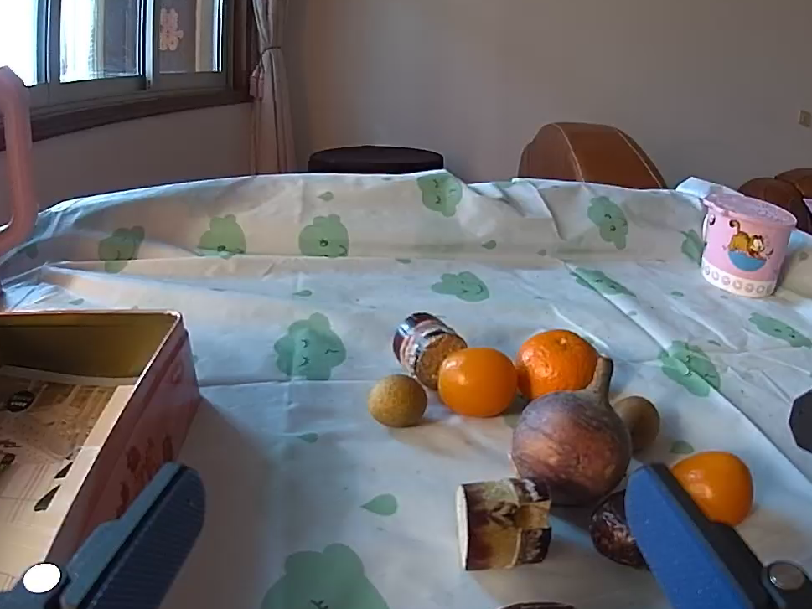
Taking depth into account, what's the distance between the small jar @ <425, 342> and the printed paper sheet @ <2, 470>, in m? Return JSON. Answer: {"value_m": 0.227}
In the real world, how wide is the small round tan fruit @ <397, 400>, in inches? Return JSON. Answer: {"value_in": 1.1}
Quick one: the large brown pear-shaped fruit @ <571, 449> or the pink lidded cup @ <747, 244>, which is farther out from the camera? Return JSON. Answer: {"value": "pink lidded cup"}
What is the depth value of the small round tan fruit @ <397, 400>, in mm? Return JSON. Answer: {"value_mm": 236}
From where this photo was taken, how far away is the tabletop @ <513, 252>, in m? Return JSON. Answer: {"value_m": 0.467}
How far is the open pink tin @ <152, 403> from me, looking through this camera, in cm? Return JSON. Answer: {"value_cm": 18.9}
